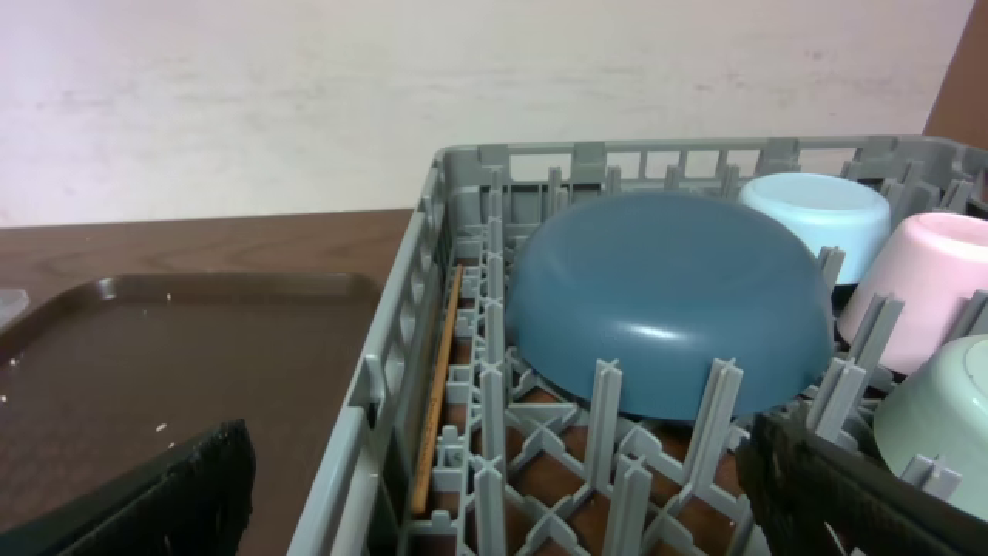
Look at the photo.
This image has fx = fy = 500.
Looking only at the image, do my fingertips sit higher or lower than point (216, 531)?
higher

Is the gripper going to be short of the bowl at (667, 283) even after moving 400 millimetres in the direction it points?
no

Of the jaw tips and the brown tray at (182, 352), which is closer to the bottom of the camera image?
the jaw tips

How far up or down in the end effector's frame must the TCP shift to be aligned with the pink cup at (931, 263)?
0.039 metres down

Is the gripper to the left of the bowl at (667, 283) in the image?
yes

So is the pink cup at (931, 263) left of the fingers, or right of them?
right

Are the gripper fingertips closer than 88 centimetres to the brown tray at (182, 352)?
yes

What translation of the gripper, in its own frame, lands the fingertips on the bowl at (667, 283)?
0.094 metres right, 0.044 metres down, 0.171 metres forward

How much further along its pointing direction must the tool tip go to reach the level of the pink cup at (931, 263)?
0.189 metres

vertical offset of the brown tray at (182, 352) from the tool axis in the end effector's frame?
0.143 metres down

